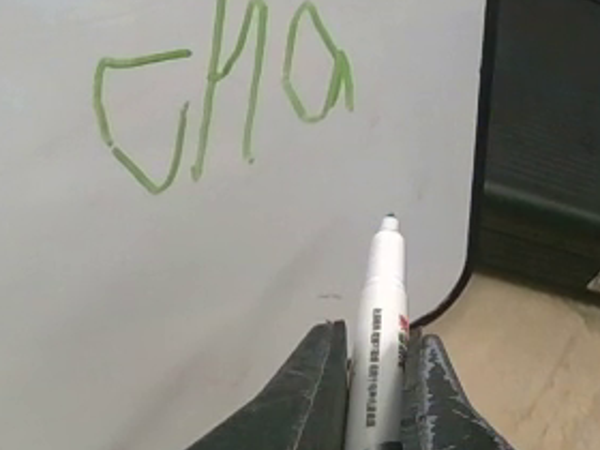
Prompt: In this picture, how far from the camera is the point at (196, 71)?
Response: 22.0 centimetres

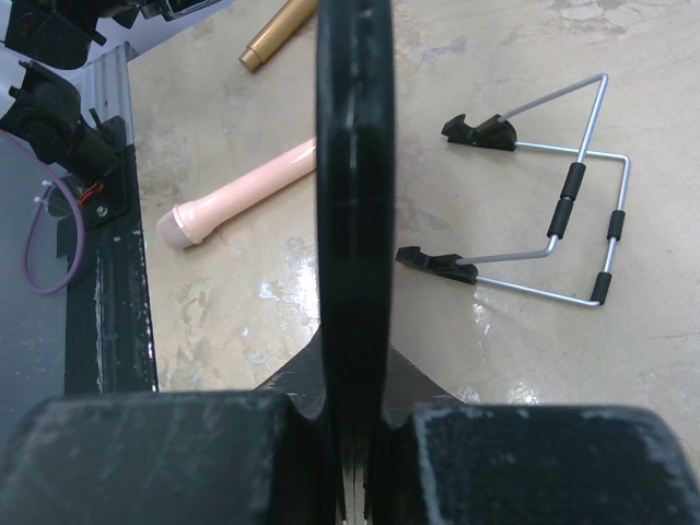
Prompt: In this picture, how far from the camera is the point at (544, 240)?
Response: 38.2 centimetres

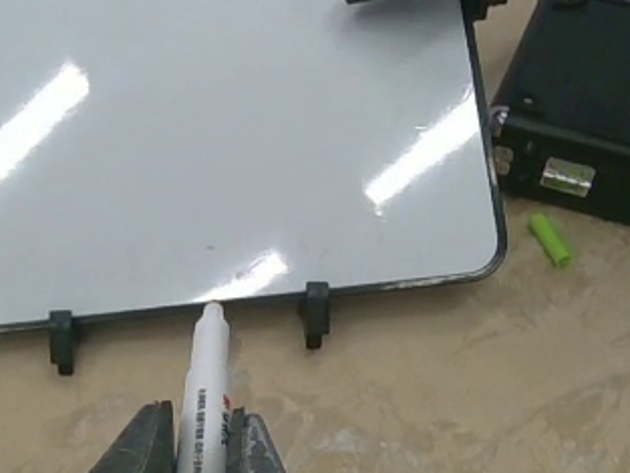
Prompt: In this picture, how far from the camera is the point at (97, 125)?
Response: 47.4 centimetres

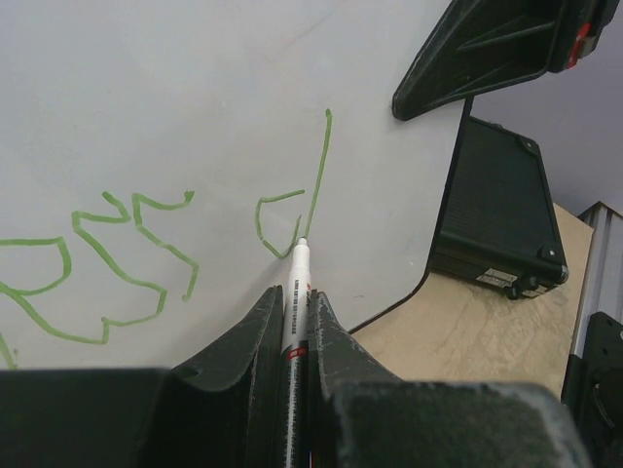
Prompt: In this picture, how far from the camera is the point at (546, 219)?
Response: 40.0 centimetres

